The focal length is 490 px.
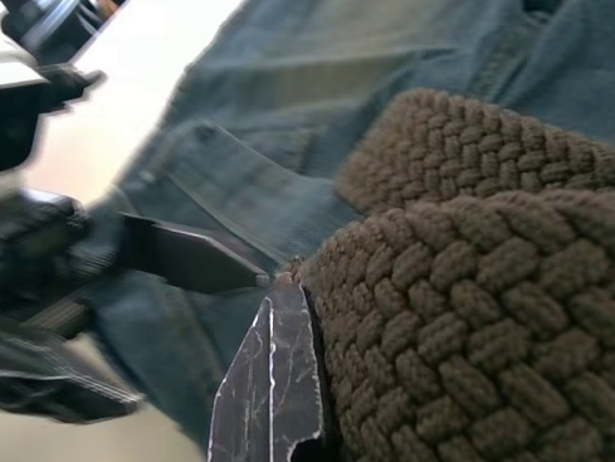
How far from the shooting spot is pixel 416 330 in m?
0.065

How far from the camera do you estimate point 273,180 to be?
27.3cm

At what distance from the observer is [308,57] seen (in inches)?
13.30

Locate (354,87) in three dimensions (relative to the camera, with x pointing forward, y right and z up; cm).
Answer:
(28.8, 2.7, 8.3)

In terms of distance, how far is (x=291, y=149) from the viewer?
286 millimetres

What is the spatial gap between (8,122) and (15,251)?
0.046 m

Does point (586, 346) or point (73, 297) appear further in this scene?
point (73, 297)

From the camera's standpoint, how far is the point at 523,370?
0.205 feet

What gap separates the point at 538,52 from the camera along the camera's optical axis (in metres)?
0.222

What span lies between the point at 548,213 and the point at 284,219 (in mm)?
179

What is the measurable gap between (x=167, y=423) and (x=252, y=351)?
0.618 feet

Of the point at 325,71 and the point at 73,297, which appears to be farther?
the point at 325,71

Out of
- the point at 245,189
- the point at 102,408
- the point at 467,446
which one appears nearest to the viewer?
the point at 467,446

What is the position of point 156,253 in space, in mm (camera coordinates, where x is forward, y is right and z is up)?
(217, -68, -10)

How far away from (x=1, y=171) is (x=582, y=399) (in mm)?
197

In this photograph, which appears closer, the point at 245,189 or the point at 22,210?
the point at 22,210

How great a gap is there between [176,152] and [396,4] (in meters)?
0.171

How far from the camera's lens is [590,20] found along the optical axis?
0.219 meters

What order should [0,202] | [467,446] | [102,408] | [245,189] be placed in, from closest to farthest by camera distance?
1. [467,446]
2. [102,408]
3. [0,202]
4. [245,189]

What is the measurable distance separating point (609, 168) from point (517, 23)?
0.167 metres

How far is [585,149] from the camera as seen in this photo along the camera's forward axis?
0.102 m

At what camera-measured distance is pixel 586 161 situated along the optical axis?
0.101 metres

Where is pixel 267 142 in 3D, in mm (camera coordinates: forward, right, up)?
(303, -25, 54)
